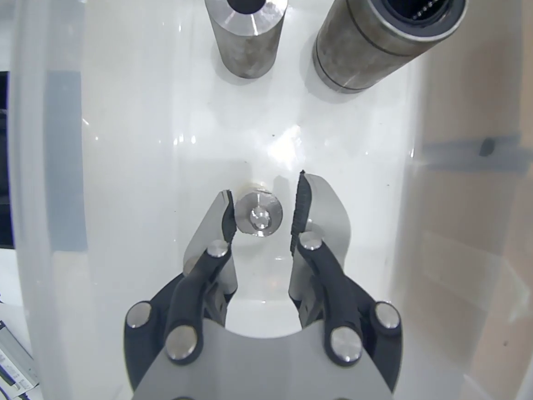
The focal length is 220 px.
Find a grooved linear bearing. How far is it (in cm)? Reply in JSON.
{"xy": [387, 23], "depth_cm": 8.0}
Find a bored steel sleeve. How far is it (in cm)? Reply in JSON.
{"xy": [245, 18], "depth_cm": 9.6}
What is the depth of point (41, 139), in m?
0.14
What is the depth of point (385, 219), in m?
0.17
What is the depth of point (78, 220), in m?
0.15
